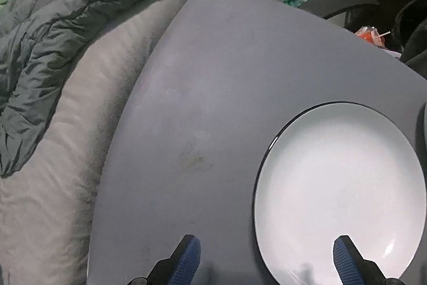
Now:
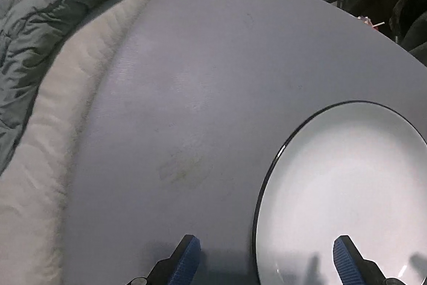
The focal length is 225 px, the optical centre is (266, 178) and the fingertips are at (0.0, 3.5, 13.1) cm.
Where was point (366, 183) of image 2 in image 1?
[351, 174]
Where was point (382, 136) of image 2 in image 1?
[365, 133]
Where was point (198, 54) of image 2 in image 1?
[211, 66]
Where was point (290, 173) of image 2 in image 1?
[281, 163]
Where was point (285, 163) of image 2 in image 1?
[276, 154]
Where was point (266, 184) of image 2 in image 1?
[260, 174]
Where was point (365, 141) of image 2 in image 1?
[349, 137]
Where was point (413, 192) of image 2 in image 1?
[396, 185]
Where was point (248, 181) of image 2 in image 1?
[245, 174]
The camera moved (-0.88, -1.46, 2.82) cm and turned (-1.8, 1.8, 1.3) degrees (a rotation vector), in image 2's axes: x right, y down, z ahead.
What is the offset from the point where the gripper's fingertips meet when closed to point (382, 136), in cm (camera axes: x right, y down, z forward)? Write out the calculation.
Match in image 1: (365, 133)
Lens distortion: too large to triangulate
Depth by eye: about 15.3 cm
Right of the camera: about 8.9 cm
Down from the camera: about -3.2 cm
Offset = (right, down, depth) - fingertips = (8.9, -3.2, 15.3) - (0.0, 3.5, 13.1) = (8.9, -6.7, 2.2) cm
Between the fingers? no
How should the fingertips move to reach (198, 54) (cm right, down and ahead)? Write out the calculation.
Match in image 1: (211, 66)
Lens distortion: too large to triangulate
Depth by eye: about 13.7 cm
Right of the camera: about -4.8 cm
Down from the camera: about -8.8 cm
Offset = (right, down, depth) - fingertips = (-4.8, -8.8, 13.7) - (0.0, 3.5, 13.1) = (-4.8, -12.3, 0.6) cm
Between the fingers? no
